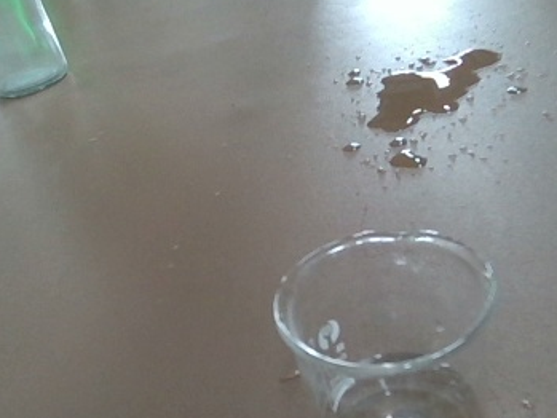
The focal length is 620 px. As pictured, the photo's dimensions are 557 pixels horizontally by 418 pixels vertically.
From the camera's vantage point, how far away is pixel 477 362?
0.622 ft

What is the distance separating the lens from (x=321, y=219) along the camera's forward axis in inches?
10.96

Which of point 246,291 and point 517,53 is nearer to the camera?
point 246,291

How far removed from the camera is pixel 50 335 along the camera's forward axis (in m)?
0.247

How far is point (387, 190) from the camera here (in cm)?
28.7

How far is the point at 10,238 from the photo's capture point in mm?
326

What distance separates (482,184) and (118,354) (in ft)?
0.557

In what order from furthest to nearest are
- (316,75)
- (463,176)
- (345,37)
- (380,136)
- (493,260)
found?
(345,37) > (316,75) > (380,136) > (463,176) > (493,260)

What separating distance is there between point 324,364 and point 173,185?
6.83 inches

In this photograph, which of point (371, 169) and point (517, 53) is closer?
point (371, 169)

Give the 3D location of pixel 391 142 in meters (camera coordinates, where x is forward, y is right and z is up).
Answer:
(0.325, 0.058, 0.033)

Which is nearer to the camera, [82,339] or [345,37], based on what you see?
[82,339]

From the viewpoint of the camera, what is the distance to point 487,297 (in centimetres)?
20.9

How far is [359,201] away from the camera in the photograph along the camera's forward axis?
11.17 inches

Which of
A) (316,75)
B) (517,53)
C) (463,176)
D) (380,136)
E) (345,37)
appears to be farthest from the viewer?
(345,37)

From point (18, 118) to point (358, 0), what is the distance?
30.2cm

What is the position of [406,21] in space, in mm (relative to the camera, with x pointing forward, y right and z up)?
(483, 95, 139)

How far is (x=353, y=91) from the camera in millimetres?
393

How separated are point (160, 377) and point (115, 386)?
0.017 m

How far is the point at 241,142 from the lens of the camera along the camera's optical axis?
0.365 metres

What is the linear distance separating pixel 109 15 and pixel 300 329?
0.628 metres

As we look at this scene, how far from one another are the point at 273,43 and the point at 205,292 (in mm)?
310

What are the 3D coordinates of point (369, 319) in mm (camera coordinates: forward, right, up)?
(216, 32, -39)
